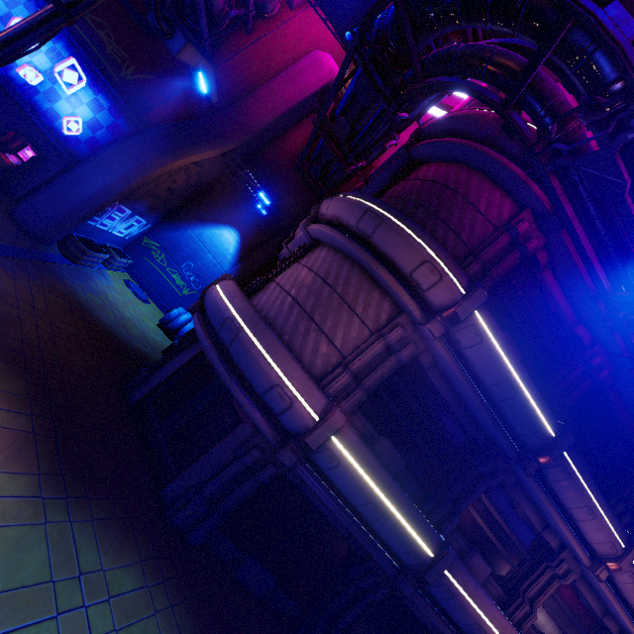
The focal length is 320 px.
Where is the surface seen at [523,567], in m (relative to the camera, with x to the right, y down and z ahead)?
(6.91, 8.37, 10.61)

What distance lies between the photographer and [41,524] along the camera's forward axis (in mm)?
5008

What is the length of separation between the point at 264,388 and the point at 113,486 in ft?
12.3

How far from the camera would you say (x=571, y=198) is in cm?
848

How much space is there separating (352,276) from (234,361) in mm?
3872

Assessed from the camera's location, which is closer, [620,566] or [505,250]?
[505,250]

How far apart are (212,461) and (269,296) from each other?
467 cm

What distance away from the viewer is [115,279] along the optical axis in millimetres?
16234

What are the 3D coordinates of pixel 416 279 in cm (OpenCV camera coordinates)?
(249, -93, 794)

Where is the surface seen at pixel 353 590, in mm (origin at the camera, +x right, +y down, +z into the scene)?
(1006, 7621, 8820)

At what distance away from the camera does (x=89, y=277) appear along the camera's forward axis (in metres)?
13.5

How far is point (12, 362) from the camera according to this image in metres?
6.78

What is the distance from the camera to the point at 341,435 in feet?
24.5

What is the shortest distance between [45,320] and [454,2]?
1303 cm

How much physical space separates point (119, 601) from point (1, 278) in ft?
27.2

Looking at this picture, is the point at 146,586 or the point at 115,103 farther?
the point at 115,103

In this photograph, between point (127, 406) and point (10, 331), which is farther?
point (127, 406)

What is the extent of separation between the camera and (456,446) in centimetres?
970

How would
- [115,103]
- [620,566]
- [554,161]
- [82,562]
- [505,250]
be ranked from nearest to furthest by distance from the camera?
[82,562] < [554,161] < [505,250] < [620,566] < [115,103]

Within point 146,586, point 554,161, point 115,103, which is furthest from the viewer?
point 115,103

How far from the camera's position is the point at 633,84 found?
17.7 feet

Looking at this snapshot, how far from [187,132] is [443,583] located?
1823cm

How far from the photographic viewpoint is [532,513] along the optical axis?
10.4m
